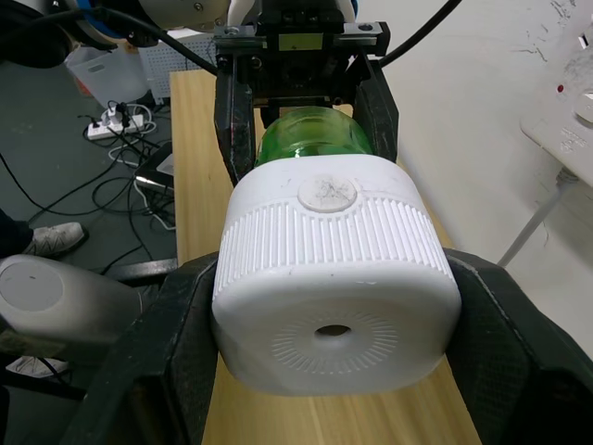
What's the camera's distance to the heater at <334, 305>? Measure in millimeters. approx. 70 millimetres
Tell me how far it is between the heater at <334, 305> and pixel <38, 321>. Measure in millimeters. approx. 378 millimetres
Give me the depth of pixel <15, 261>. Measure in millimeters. approx. 348 millimetres
